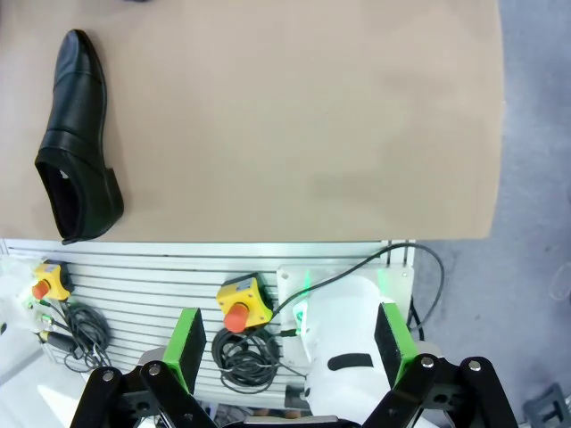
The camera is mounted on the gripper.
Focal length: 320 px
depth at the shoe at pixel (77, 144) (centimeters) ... 30.7
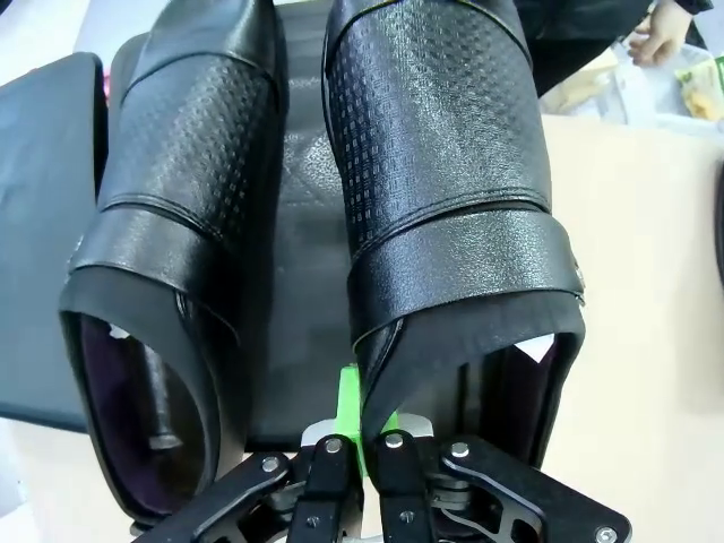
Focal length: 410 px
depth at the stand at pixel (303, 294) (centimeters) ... 21.5
